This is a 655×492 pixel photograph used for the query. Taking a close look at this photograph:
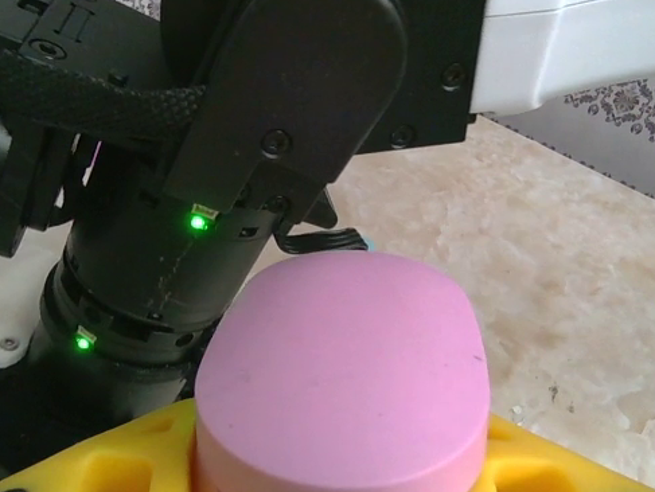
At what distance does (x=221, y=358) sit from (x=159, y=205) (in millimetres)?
72

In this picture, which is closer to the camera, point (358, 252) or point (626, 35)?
point (358, 252)

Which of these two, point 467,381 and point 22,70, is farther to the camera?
point 22,70

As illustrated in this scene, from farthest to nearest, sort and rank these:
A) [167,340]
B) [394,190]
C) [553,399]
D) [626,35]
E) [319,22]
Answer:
[394,190] > [553,399] > [167,340] > [626,35] > [319,22]

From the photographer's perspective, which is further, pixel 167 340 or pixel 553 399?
pixel 553 399

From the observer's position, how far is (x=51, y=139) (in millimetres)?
125

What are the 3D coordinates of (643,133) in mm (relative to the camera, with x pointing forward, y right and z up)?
(692, 415, 147)

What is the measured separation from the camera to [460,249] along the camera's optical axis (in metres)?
0.505

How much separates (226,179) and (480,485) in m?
0.074

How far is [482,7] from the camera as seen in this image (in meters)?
0.104

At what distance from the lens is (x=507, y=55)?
0.372 ft

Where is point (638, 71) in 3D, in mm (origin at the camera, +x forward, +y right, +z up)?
(129, 76, 42)

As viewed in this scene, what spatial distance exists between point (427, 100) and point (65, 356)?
0.133 m

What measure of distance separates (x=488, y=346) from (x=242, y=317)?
37.4 cm

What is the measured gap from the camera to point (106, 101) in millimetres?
110

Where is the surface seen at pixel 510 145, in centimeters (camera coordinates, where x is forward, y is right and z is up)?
(68.7, 23.7, 13.0)

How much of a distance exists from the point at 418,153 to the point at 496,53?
0.525m

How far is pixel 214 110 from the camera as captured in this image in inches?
3.88

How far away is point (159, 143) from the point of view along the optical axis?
11.6cm

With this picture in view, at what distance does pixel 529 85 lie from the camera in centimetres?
12.0

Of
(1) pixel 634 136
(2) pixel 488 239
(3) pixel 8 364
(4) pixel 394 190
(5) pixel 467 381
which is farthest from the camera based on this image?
(1) pixel 634 136

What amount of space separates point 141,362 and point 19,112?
86 millimetres

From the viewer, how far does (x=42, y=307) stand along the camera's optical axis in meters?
0.169
